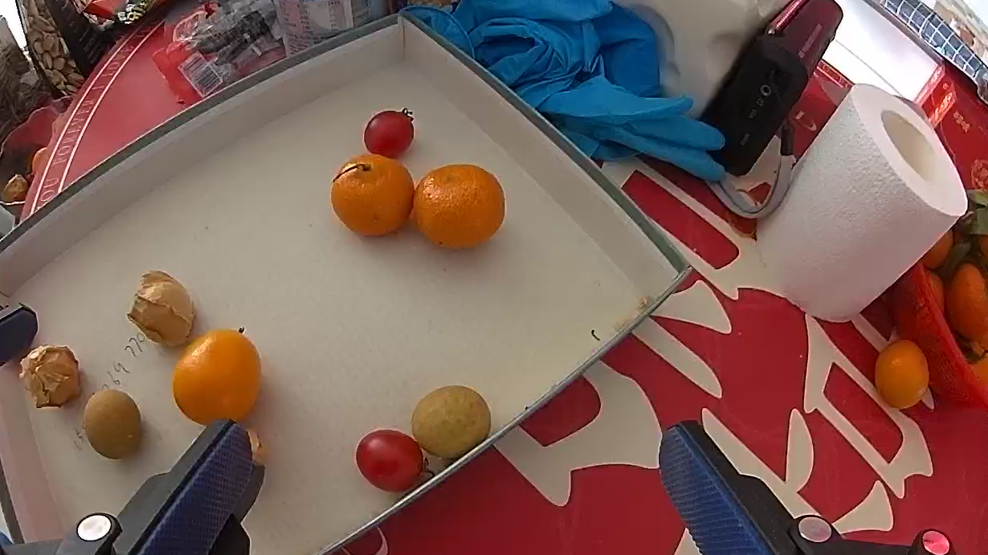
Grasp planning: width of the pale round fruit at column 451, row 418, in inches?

That'd be about 1.0 inches.

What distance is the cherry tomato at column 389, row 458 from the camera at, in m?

Close to 0.158 metres.

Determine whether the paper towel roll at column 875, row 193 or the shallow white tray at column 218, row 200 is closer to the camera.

The closer one is the paper towel roll.

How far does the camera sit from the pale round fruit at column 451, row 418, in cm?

Looks like 16.1 centimetres.

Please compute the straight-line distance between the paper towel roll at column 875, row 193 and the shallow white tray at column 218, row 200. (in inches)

Roughly 11.8 inches in a straight line.

